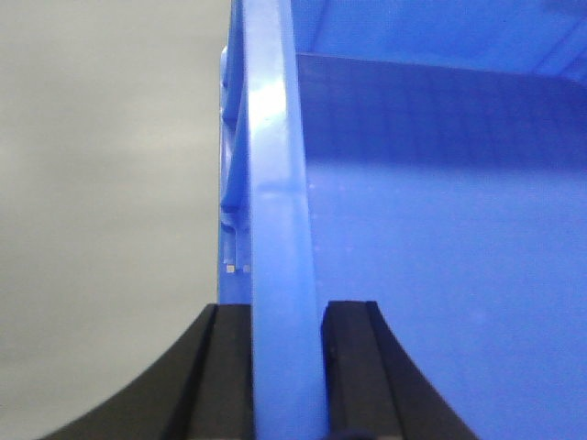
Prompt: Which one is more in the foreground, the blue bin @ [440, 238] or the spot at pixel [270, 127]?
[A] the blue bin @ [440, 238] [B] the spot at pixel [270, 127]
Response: B

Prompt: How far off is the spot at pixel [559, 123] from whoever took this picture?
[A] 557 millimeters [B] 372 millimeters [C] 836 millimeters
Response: B

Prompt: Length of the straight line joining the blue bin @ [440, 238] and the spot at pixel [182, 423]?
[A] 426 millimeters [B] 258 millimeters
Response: B

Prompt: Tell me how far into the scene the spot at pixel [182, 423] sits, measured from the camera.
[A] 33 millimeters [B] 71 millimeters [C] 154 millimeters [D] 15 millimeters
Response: B

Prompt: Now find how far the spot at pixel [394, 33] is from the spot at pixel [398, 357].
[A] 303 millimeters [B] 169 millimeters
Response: A

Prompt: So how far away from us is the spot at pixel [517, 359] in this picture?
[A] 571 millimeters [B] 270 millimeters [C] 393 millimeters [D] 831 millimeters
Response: B

